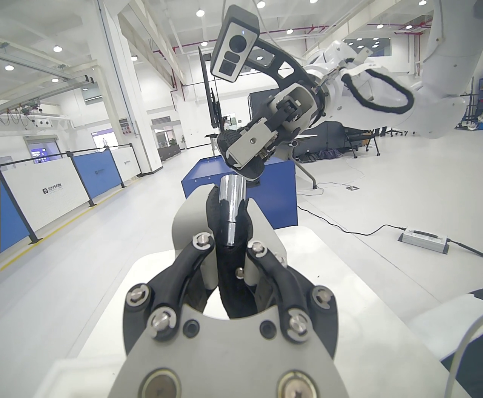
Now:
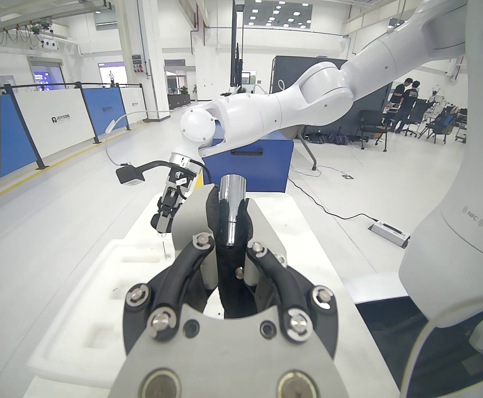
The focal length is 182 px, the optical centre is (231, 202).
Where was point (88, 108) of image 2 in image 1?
[80, 174]
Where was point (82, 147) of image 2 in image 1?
[76, 212]
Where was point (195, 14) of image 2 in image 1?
[172, 77]
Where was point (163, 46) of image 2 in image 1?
[148, 108]
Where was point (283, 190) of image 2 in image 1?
[296, 223]
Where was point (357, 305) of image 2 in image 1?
[439, 360]
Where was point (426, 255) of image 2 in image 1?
out of view
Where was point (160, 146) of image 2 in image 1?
[156, 196]
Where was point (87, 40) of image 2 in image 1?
[79, 114]
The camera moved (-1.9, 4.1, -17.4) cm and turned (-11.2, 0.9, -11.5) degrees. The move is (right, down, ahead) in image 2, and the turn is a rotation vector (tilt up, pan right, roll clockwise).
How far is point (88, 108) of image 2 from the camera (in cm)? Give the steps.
Match in image 1: (80, 174)
Lens distortion: too large to triangulate
Estimated depth ≈ 345.9 cm
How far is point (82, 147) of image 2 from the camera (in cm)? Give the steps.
Match in image 1: (76, 212)
Lens distortion: too large to triangulate
Estimated depth ≈ 353.9 cm
